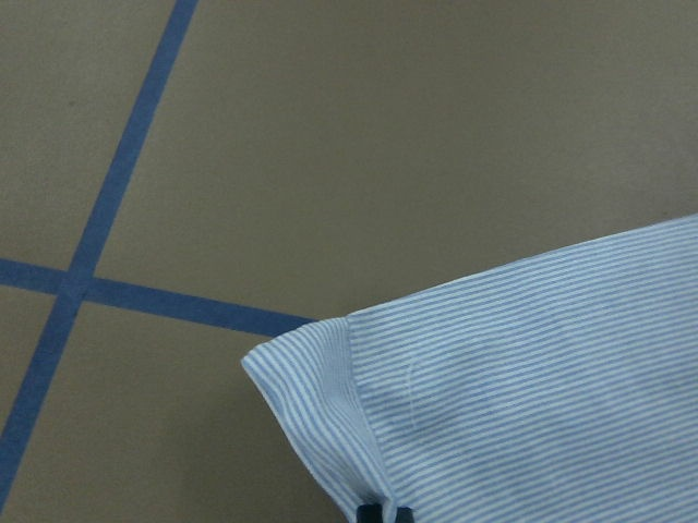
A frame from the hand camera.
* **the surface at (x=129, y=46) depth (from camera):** 0.236 m
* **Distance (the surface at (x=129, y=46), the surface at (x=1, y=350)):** 0.145 m
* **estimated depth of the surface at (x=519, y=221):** 0.219 m
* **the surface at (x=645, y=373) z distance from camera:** 0.199 m
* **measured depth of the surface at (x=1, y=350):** 0.188 m
